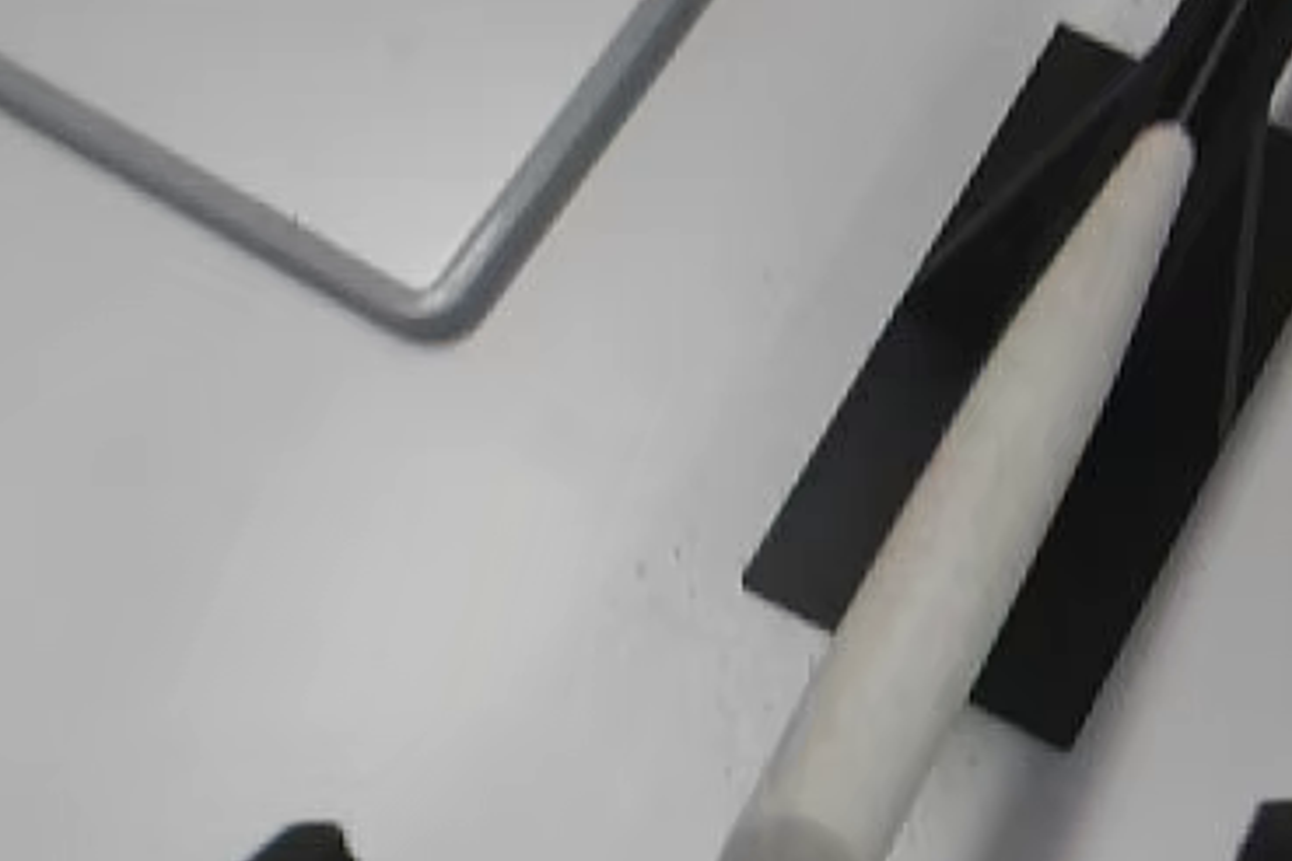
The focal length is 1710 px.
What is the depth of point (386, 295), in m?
0.376
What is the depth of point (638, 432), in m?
0.379
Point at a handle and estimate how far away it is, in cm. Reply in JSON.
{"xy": [814, 831], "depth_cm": 20.9}
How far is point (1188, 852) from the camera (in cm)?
36.1
